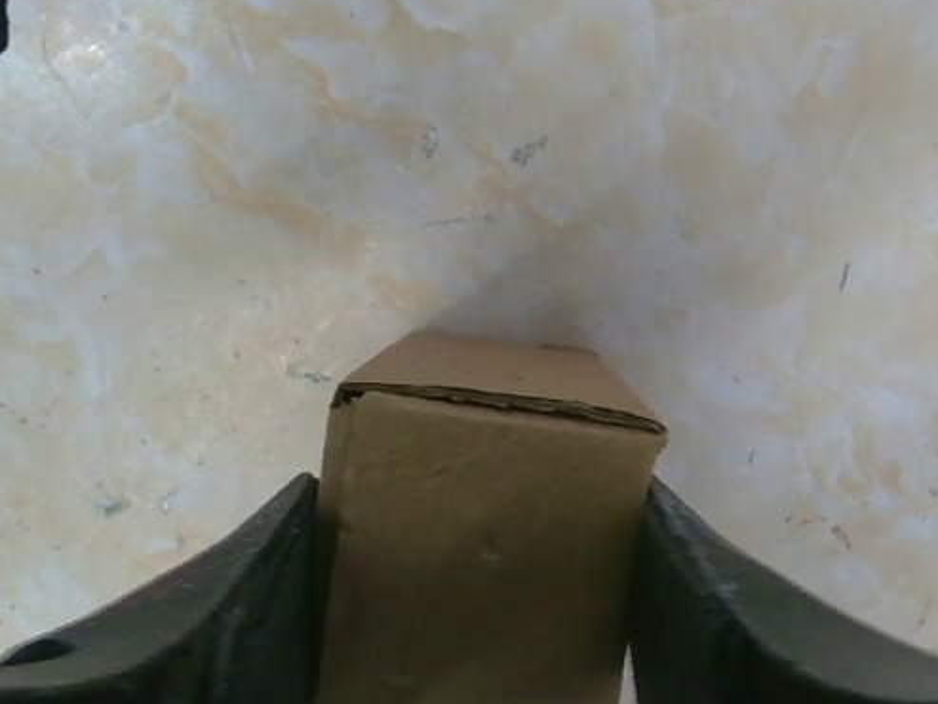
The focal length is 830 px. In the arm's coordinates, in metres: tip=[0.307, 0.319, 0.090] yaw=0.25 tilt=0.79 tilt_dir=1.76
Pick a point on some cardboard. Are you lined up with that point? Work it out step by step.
Cardboard: at (493, 446)
Going straight down, the gripper lands at: (480, 489)
Error right in the image ≈ 0.000 m
Error up in the image ≈ 0.013 m
Image right, in the arm's axes = (cos(yaw), sin(yaw)) = (cos(0.25), sin(0.25)) = (0.969, 0.247)
Image up, in the arm's axes = (-sin(yaw), cos(yaw)) = (-0.247, 0.969)
Move = error right * image right + error up * image up = 0.000 * (0.969, 0.247) + 0.013 * (-0.247, 0.969) = (-0.003, 0.013) m
New position = tip + move = (0.307, 0.319) + (-0.003, 0.013) = (0.304, 0.332) m
Length of the move = sqrt((-0.003)^2 + 0.013^2) = 0.013 m
Lined up (within 0.02 m)? 0.013 < 0.02, so yes
